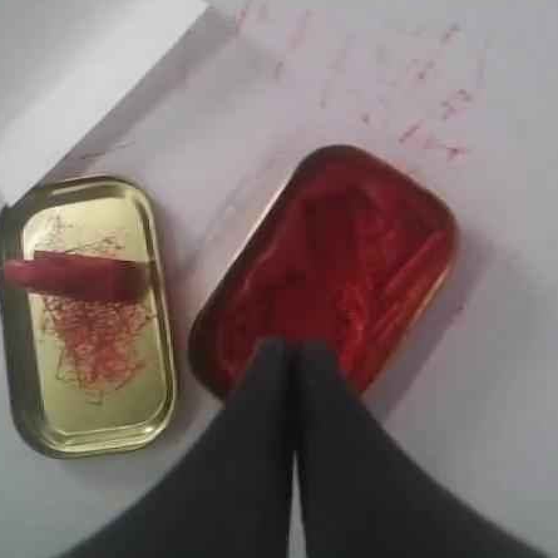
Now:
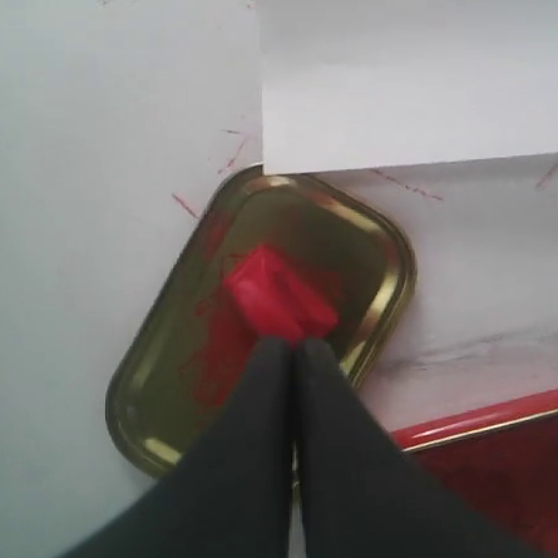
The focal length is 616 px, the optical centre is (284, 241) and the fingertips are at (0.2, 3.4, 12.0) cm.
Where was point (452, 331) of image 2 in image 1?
[203, 214]
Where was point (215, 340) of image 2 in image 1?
[64, 339]
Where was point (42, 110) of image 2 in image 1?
out of view
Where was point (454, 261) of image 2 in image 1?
[170, 171]
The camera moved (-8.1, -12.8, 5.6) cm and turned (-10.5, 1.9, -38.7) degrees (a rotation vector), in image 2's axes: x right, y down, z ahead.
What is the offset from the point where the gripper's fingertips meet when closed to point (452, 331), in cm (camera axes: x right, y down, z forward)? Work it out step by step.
Match in image 1: (203, 214)
Lens distortion: small
Without the rotation = (203, 214) rotated by (10.5, -1.9, 38.7) degrees = (254, 53)
Parallax in y = 53 - 331 = -278 px
Pixels from centre = 53 - 241 = -188 px
Depth = (focal length * move down - pixels from centre * move ahead) / parallax = (616 * (-12.8) - (-188) * 5.6) / (-278) = (-7884.8 - (-1052.8)) / (-278) = -6832 / (-278) = 24.6 cm
Right of the camera = (x - centre x) * depth / focal length = (452 - 284) * 24.6 / 616 = 6.7 cm
Down from the camera = (y - centre y) * depth / focal length = (331 - 241) * 24.6 / 616 = 3.6 cm
Offset = (right, down, depth) - fingertips = (6.7, 3.6, 24.6) - (0.2, 3.4, 12.0) = (6.5, 0.2, 12.6) cm
Would the fingertips close on that exact spot? no
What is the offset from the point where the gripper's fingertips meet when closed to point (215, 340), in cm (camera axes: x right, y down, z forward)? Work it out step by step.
Match in image 1: (64, 339)
Lens distortion: small
Without the rotation = (64, 339) rotated by (10.5, -1.9, 38.7) degrees = (64, 65)
Parallax in y = 65 - 340 = -275 px
Pixels from centre = 65 - 241 = -176 px
Depth = (focal length * move down - pixels from centre * move ahead) / parallax = (616 * (-12.8) - (-176) * 5.6) / (-275) = (-7884.8 - (-985.6)) / (-275) = -6899.2 / (-275) = 25.1 cm
Right of the camera = (x - centre x) * depth / focal length = (215 - 284) * 25.1 / 616 = -2.8 cm
Down from the camera = (y - centre y) * depth / focal length = (340 - 241) * 25.1 / 616 = 4.0 cm
Offset = (right, down, depth) - fingertips = (-2.8, 4.0, 25.1) - (0.2, 3.4, 12.0) = (-3.0, 0.6, 13.1) cm
Would the fingertips close on that exact spot? no
